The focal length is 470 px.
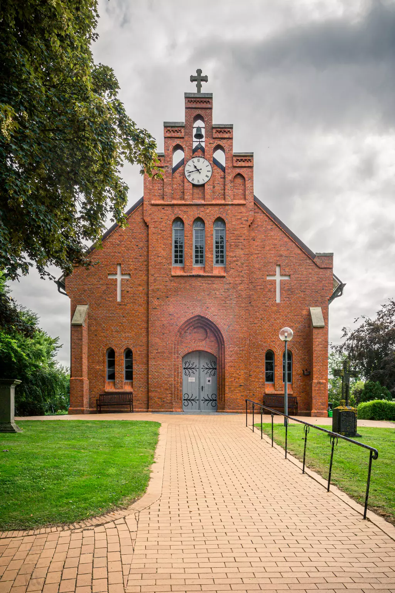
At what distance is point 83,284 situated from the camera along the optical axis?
69.0 ft

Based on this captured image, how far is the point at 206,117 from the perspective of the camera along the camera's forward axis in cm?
2153

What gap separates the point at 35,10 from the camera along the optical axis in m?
8.45

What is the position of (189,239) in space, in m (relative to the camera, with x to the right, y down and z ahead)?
(-0.37, -2.54, 21.17)

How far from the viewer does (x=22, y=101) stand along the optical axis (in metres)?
8.03

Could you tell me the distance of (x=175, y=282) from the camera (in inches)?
819

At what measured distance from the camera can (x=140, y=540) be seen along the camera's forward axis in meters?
5.29

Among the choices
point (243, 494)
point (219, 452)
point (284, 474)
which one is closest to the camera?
point (243, 494)

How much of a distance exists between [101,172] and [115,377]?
476 inches

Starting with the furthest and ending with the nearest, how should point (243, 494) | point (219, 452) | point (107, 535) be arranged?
point (219, 452), point (243, 494), point (107, 535)

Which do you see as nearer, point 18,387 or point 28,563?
point 28,563

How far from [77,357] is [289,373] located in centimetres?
921

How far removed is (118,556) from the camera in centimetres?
484

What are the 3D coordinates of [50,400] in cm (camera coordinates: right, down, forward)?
(-730, 517, 2361)

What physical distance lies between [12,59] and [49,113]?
3.91 feet

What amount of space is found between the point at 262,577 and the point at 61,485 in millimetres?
3639

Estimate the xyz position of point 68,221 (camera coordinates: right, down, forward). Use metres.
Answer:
(-2.90, -1.67, 10.62)

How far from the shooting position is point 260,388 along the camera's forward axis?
20.7m

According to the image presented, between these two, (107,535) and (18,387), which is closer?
(107,535)

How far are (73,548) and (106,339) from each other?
1604 cm

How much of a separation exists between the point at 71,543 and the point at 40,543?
1.10 feet

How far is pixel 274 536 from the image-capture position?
216 inches

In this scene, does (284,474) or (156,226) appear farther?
(156,226)
